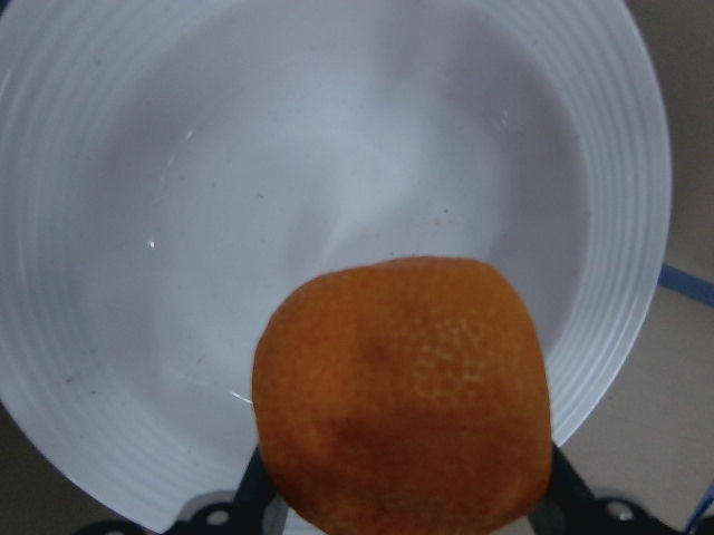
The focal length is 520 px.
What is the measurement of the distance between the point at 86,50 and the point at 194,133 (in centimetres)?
3.5

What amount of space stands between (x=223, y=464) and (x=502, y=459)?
10.5 centimetres

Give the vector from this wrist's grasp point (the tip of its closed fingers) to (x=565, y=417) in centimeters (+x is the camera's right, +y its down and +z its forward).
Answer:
(6.8, 0.0, 4.2)

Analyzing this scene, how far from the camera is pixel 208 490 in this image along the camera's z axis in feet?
0.58

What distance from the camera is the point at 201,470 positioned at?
17.7cm

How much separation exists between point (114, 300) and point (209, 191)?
44 millimetres

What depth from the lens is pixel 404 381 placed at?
0.11 metres

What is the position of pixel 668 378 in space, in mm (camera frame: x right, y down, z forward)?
(151, 53, 252)

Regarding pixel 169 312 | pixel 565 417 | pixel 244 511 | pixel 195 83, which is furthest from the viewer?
pixel 565 417

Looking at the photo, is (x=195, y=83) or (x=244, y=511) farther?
(x=195, y=83)

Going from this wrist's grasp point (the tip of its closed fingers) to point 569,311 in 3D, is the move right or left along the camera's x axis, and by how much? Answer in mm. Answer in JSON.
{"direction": "right", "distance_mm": 66}

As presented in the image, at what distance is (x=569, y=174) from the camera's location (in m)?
0.18

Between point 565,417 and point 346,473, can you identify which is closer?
point 346,473

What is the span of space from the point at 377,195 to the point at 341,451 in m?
0.10

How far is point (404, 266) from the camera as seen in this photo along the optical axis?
133mm

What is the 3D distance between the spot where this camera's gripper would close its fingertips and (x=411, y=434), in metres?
0.05

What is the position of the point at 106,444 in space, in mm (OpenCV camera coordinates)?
(-80, 55, 162)

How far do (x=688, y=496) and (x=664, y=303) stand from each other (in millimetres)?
123

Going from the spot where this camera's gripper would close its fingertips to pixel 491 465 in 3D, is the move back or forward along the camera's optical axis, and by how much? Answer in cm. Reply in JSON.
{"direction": "back", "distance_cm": 4.6}

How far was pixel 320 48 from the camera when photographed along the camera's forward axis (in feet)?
0.50

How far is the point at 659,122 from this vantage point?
0.17 meters

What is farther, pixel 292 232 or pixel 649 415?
pixel 649 415

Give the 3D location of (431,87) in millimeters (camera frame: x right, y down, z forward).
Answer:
(23, -59, 168)

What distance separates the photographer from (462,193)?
0.19 m

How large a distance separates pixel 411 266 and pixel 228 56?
0.259ft

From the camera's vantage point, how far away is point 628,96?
166 mm

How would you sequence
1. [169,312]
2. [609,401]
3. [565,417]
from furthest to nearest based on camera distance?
[609,401] → [565,417] → [169,312]
